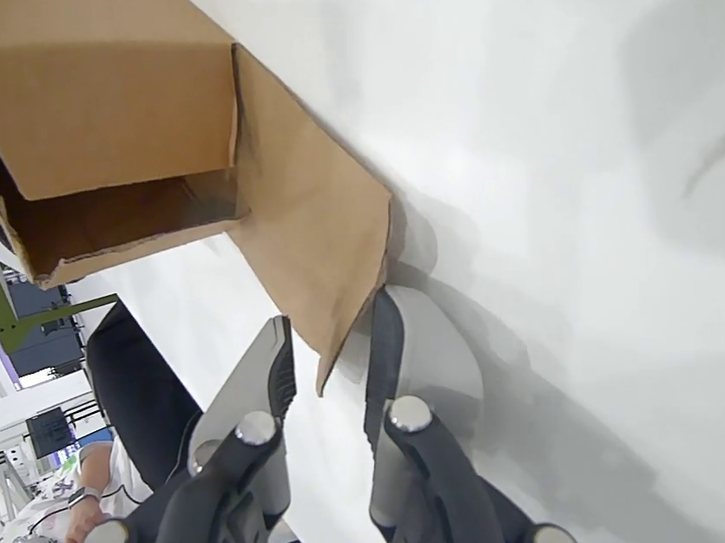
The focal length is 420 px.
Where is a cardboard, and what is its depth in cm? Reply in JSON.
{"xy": [119, 131], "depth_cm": 12.1}
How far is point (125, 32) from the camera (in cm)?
11.3
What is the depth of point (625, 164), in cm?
6.3
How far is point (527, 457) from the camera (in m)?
0.10
